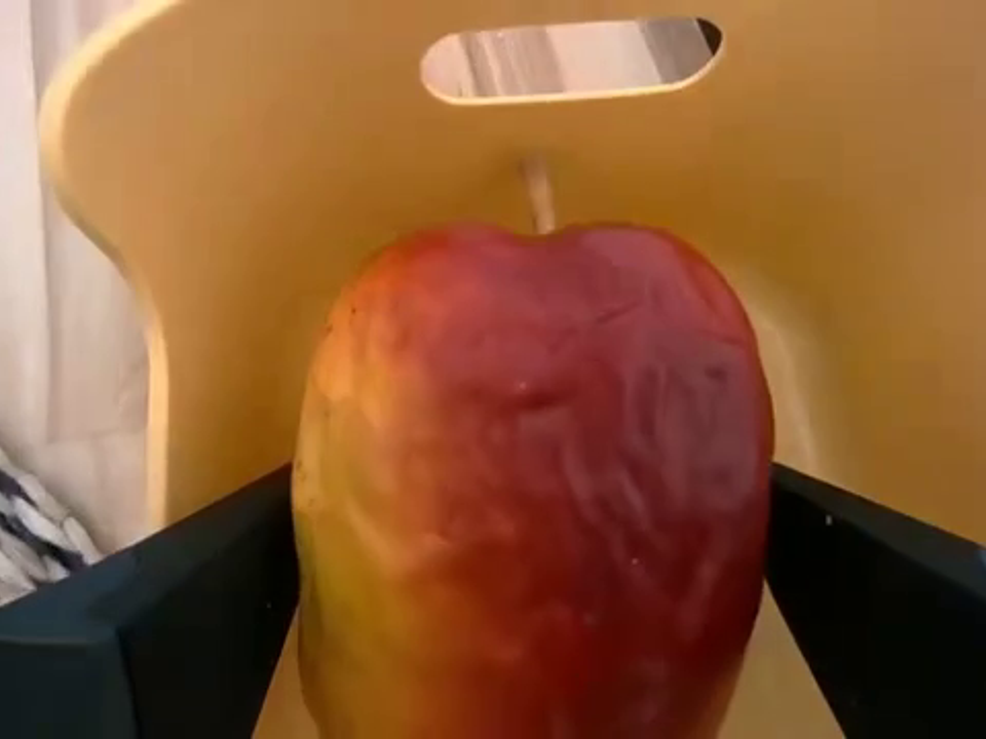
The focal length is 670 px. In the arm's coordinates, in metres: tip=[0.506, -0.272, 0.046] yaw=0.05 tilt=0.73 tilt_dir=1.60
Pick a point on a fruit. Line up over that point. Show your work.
Fruit: at (533, 483)
Where the gripper would land: (542, 486)
Offset right in the image ≈ -0.004 m
Offset up in the image ≈ -0.007 m
Image right, in the arm's axes = (cos(yaw), sin(yaw)) = (cos(0.05), sin(0.05)) = (0.999, 0.050)
Image up, in the arm's axes = (-sin(yaw), cos(yaw)) = (-0.050, 0.999)
Move = offset right × image right + offset up × image up = -0.004 × (0.999, 0.050) + (-0.007) × (-0.050, 0.999) = (-0.004, -0.007) m
New position = tip + move = (0.506, -0.272) + (-0.004, -0.007) = (0.502, -0.279) m
Length of the move = √((-0.004)² + (-0.007)²) = 0.008 m
Already lined up (within 0.02 m)? 0.008 < 0.02, so yes
